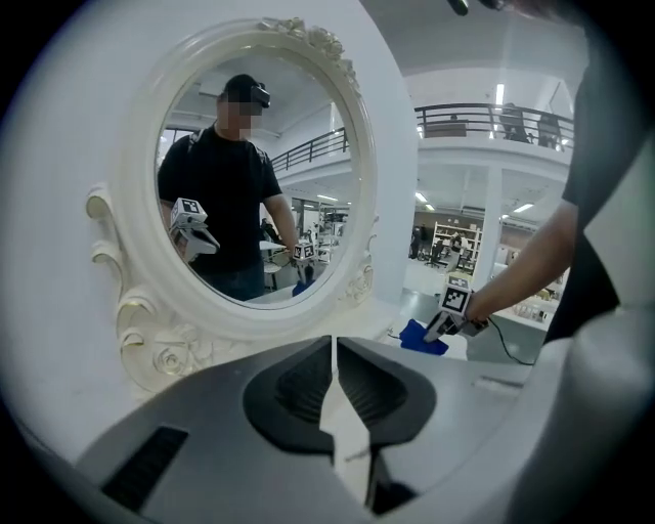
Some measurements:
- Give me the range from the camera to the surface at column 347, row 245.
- 17.9 in
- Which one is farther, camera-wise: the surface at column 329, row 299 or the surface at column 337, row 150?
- The surface at column 337, row 150
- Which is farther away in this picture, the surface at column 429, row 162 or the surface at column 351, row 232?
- The surface at column 429, row 162
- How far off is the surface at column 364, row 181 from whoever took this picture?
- 16.9 in
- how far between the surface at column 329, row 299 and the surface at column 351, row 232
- 8.2 in
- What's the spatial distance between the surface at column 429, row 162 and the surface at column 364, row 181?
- 114.1 in
